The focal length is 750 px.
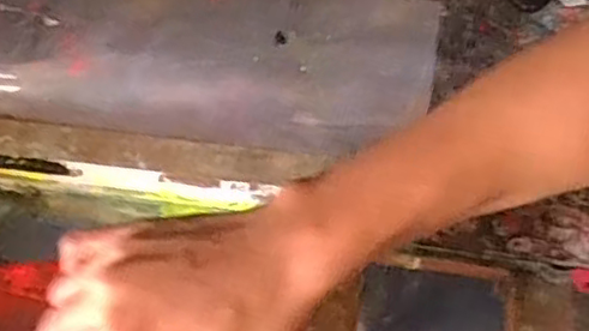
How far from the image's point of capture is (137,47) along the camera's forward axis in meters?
0.470

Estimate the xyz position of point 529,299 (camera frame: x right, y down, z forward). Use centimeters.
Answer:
(14.4, 8.1, 47.0)

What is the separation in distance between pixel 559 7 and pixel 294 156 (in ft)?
0.875

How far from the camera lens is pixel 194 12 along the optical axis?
0.477 m

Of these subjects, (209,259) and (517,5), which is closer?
(209,259)

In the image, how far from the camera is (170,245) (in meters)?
0.333

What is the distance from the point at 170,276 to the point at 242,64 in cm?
18.0

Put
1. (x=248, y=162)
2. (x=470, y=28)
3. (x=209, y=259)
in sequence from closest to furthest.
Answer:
(x=209, y=259)
(x=248, y=162)
(x=470, y=28)

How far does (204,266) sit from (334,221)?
0.059 meters

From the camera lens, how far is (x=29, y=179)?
1.692 ft

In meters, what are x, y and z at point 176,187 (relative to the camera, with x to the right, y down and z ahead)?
(-0.076, 0.013, 0.488)

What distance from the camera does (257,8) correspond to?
47.8 cm

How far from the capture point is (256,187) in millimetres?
473

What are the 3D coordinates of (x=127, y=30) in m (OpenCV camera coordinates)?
(-0.107, -0.087, 0.473)

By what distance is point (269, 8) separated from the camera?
47.7cm

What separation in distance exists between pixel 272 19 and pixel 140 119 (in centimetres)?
10.8

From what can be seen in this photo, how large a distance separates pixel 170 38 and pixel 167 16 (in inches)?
0.76

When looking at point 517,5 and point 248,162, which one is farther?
point 517,5

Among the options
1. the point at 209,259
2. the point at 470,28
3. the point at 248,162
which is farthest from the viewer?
the point at 470,28

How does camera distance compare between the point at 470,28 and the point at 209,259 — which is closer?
the point at 209,259

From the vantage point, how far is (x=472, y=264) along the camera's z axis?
0.485 metres

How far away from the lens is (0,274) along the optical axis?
481 mm

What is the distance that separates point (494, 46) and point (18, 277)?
14.93 inches
